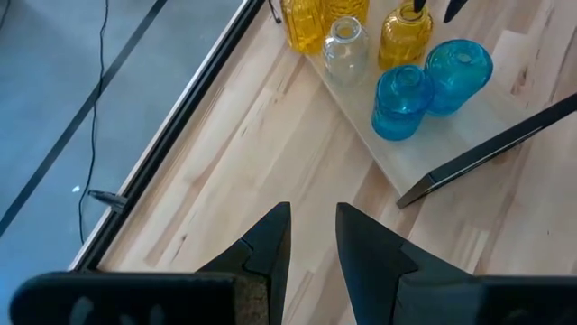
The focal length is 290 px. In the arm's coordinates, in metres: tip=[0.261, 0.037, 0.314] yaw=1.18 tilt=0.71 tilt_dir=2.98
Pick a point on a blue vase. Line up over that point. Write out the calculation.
Blue vase: at (460, 62)
Spot straight below the gripper: (343, 255)
Offset right in the image ≈ 0.139 m
Offset up in the image ≈ 0.188 m
Image right, in the arm's axes = (cos(yaw), sin(yaw)) = (cos(1.18), sin(1.18)) = (0.381, 0.925)
Image up, in the arm's axes = (-sin(yaw), cos(yaw)) = (-0.925, 0.381)
Move = offset right × image right + offset up × image up = 0.139 × (0.381, 0.925) + 0.188 × (-0.925, 0.381) = (-0.121, 0.200) m
New position = tip + move = (0.261, 0.037) + (-0.121, 0.200) = (0.140, 0.237) m
Distance to move = √((-0.121)² + 0.200²) = 0.234 m
Already lined up (within 0.02 m)? 0.234 ≥ 0.02, so no
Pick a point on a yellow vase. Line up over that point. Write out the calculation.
Yellow vase: at (407, 25)
Spot straight below the gripper: (343, 255)
Offset right in the image ≈ 0.097 m
Offset up in the image ≈ 0.258 m
Image right, in the arm's axes = (cos(yaw), sin(yaw)) = (cos(1.18), sin(1.18)) = (0.381, 0.925)
Image up, in the arm's axes = (-sin(yaw), cos(yaw)) = (-0.925, 0.381)
Move = offset right × image right + offset up × image up = 0.097 × (0.381, 0.925) + 0.258 × (-0.925, 0.381) = (-0.202, 0.188) m
New position = tip + move = (0.261, 0.037) + (-0.202, 0.188) = (0.059, 0.225) m
Distance to move = √((-0.202)² + 0.188²) = 0.276 m
Already lined up (within 0.02 m)? 0.276 ≥ 0.02, so no
